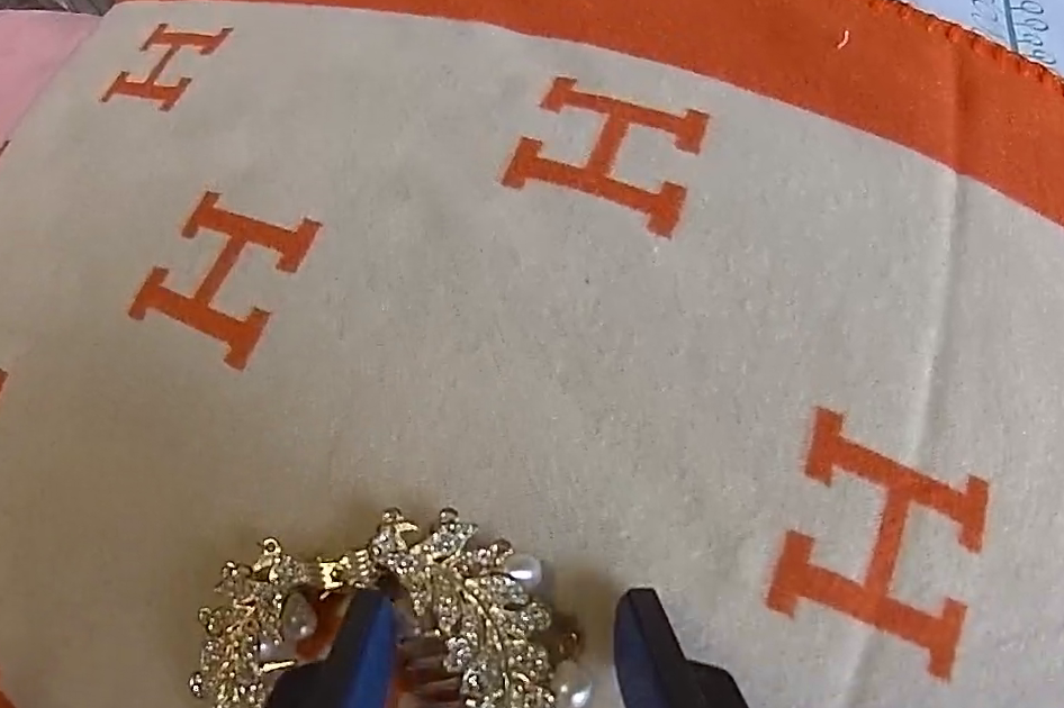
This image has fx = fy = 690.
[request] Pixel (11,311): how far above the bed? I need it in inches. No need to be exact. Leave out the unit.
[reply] 0
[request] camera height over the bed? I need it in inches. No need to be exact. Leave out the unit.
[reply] 5
